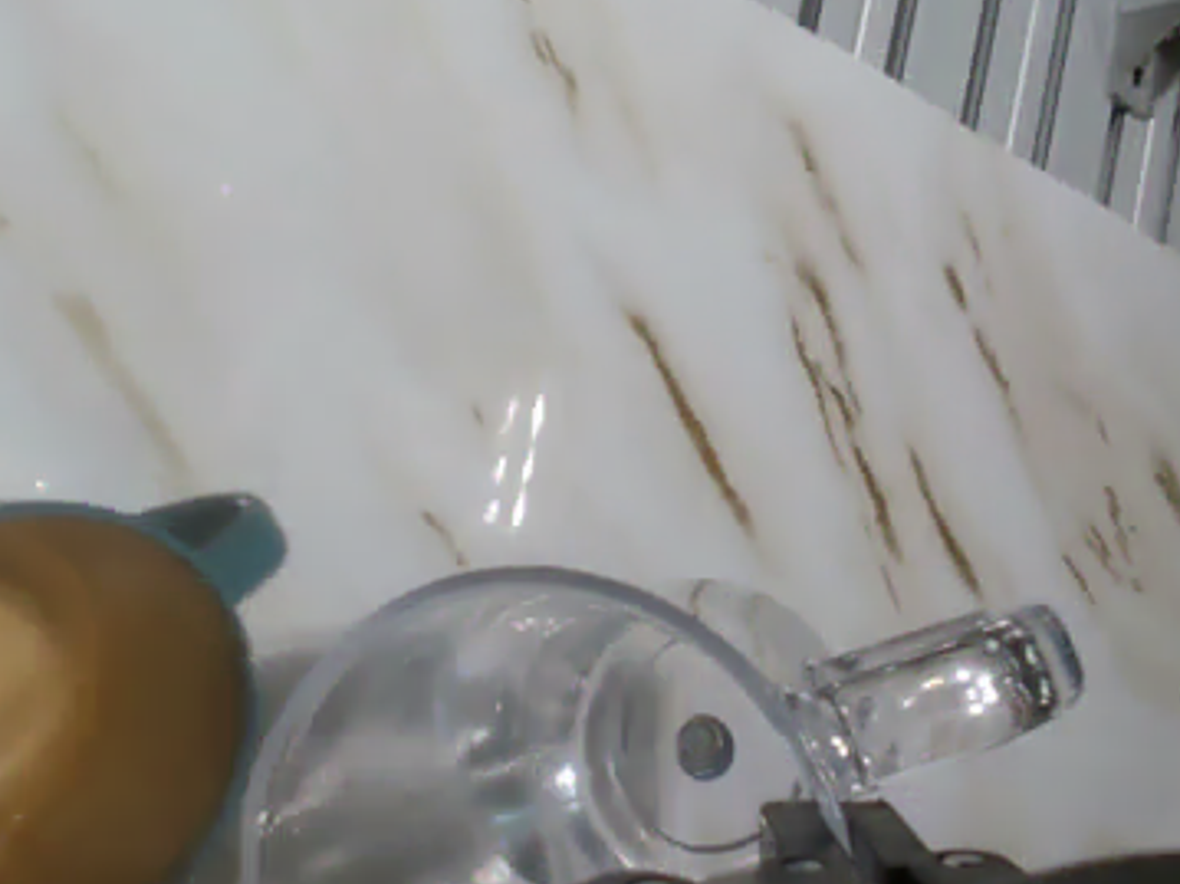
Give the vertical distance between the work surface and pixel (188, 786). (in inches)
3.5 inches

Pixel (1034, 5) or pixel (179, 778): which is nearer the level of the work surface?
Pixel (1034, 5)

